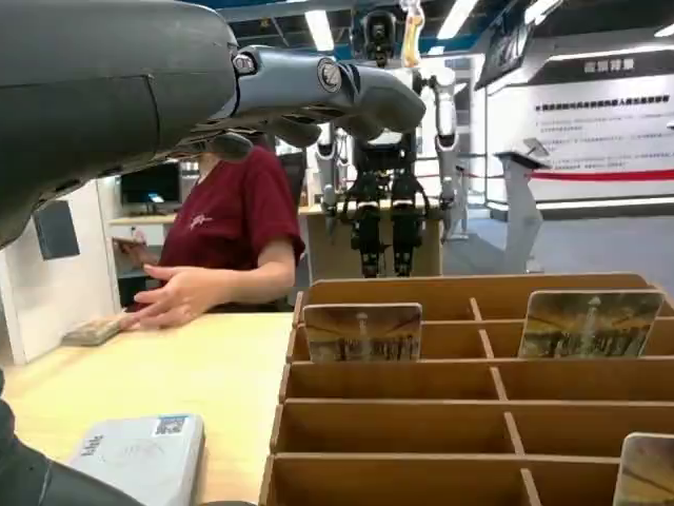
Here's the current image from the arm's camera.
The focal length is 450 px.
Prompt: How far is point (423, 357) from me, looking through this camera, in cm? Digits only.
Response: 18.9

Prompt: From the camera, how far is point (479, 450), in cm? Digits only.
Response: 15.6

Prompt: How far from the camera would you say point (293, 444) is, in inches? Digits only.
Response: 6.4

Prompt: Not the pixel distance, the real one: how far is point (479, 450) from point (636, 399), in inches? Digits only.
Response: 2.3

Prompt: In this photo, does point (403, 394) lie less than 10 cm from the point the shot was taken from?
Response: no

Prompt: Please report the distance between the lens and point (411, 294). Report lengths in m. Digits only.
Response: 0.208

